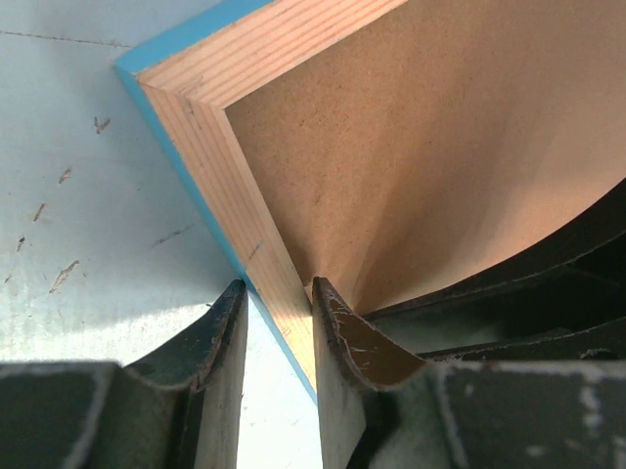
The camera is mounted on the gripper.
Prompt: Could you work out how far sideways the hand must move to line up with the brown backing board located at <434, 142> (inches)?
Response: Right by 2.3 inches.

Prompt: In the direction the gripper is pointing, how far off is the brown backing board located at <434, 142> (inches)?
Response: 2.0 inches.

